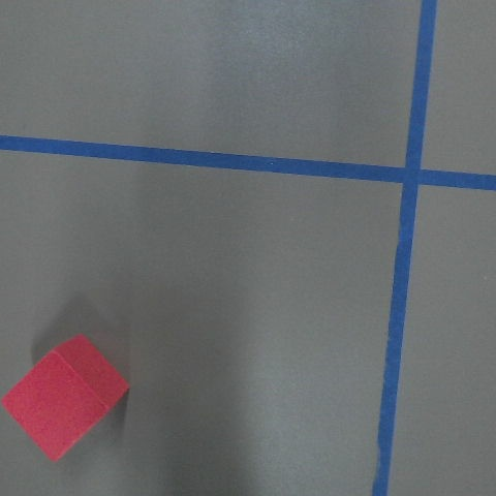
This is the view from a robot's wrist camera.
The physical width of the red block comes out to 0.066 m.
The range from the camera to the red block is 0.287 m.
